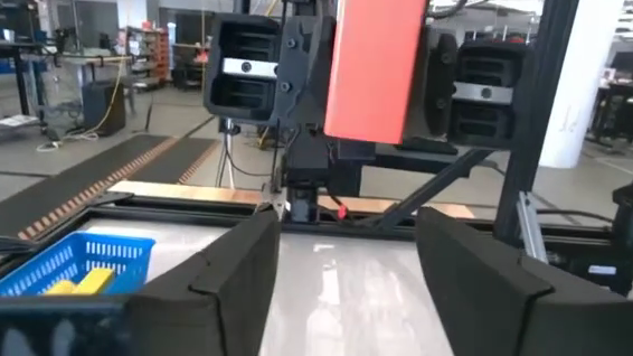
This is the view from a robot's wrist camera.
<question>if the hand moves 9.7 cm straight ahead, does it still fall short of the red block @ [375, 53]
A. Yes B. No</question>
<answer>B</answer>
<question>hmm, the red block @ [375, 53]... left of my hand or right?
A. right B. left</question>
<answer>A</answer>
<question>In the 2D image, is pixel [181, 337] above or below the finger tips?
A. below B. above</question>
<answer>A</answer>
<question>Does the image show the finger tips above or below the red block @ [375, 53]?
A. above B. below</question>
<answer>B</answer>
